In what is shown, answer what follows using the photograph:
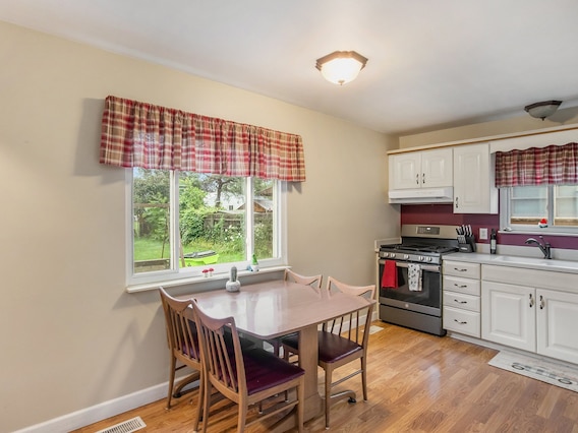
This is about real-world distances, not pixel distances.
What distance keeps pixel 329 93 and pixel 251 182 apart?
1.10 metres

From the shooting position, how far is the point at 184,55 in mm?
2410

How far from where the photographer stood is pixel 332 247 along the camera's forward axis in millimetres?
3925

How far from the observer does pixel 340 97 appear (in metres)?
3.31

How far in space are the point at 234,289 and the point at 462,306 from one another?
251cm

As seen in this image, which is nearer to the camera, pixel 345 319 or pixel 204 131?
pixel 204 131

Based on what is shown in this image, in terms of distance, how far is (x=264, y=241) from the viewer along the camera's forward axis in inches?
132

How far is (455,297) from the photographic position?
3.76 m

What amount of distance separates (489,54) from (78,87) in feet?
9.19

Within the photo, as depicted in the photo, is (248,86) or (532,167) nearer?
(248,86)

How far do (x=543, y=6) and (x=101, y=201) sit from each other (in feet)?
9.39

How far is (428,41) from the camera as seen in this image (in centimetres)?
224

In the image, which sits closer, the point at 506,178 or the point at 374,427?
the point at 374,427

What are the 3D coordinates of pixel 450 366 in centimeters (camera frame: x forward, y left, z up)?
(316, -146, -136)

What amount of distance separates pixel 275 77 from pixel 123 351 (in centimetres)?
238

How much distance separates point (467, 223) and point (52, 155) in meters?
4.32

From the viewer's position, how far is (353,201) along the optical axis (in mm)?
4203

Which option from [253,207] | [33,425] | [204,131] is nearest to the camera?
[33,425]

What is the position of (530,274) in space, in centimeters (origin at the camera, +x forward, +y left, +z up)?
(327, -225, -55)

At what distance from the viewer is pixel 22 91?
199 centimetres

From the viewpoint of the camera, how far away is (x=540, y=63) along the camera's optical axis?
102 inches

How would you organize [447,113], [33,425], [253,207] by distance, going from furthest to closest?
[447,113], [253,207], [33,425]

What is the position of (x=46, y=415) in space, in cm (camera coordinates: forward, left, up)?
(206, 150, -123)
